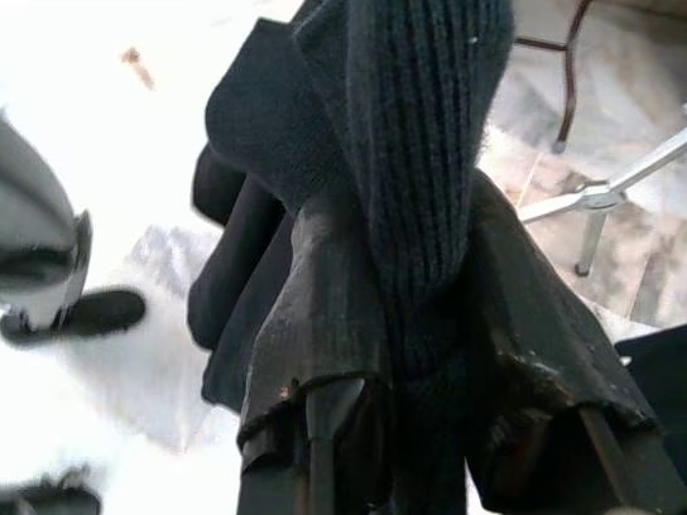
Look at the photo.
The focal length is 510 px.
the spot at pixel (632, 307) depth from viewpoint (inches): 42
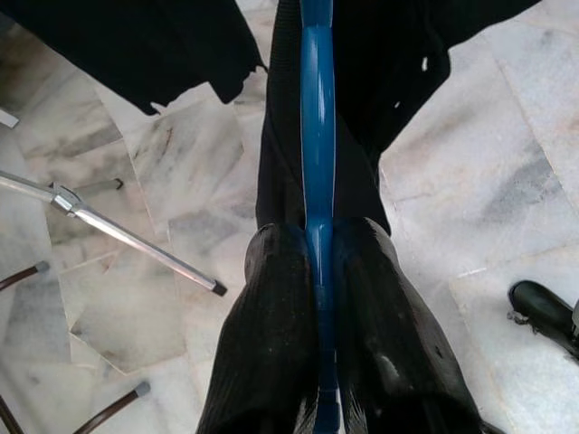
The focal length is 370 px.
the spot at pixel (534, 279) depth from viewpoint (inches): 28
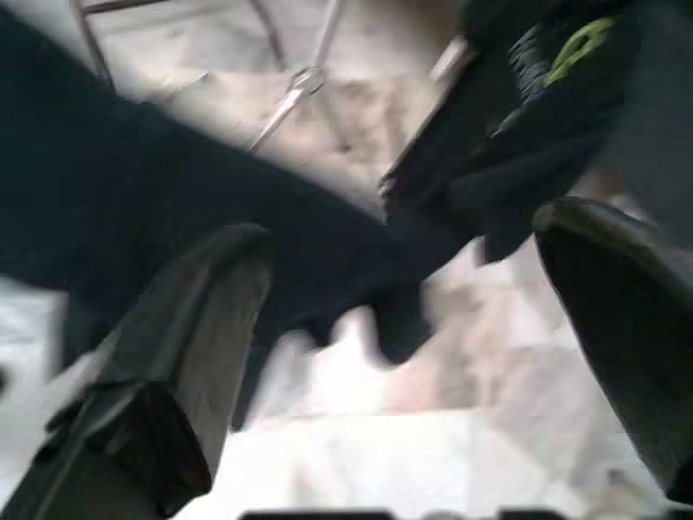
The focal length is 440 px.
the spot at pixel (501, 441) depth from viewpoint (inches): 37
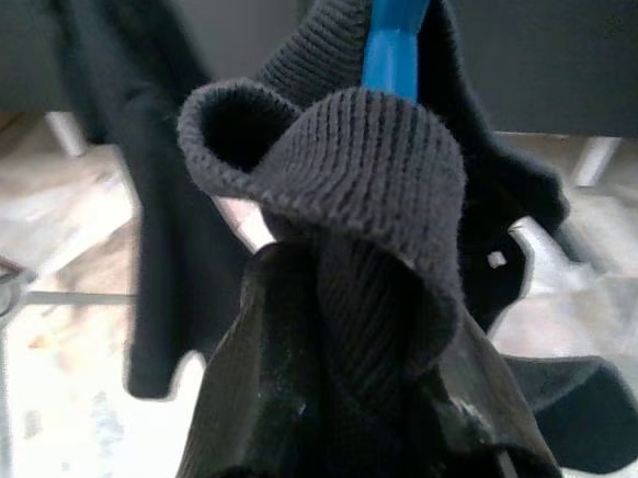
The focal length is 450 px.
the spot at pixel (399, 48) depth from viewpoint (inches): 3
